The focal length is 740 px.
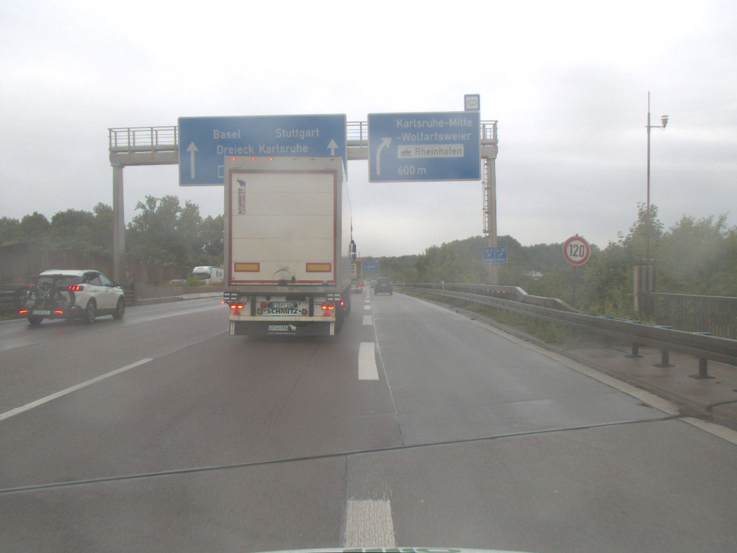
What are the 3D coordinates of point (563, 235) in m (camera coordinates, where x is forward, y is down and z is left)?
(19.93, -1.05, -5.20)

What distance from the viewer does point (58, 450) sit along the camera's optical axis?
249 inches

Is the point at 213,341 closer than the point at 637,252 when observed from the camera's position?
Yes

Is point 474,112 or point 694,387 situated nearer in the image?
point 694,387

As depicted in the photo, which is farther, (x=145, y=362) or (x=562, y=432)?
(x=145, y=362)

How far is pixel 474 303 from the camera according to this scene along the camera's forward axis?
34835mm

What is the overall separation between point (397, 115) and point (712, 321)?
2894 centimetres

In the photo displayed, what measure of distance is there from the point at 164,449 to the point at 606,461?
3738mm

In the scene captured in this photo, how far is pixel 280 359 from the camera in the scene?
13099mm

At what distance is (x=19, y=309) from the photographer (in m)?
19.7

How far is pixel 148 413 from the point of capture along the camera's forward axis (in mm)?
8081

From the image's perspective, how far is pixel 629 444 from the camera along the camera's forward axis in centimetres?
674

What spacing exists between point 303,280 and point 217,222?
82.9 inches

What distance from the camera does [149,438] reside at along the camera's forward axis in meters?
6.86

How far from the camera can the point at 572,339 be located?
16.1m

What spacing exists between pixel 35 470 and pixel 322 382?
5083mm

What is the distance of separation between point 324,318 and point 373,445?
868cm

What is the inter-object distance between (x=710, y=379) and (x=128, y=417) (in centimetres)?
770

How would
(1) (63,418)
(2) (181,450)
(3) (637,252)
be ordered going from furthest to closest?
(3) (637,252), (1) (63,418), (2) (181,450)

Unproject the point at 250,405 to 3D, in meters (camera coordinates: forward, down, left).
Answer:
(8.65, 1.43, 1.38)

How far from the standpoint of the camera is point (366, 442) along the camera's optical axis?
22.3ft

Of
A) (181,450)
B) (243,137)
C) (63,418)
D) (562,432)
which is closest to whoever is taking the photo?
(181,450)

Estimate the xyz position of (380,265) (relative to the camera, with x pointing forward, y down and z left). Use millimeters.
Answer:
(15477, -215, -245)
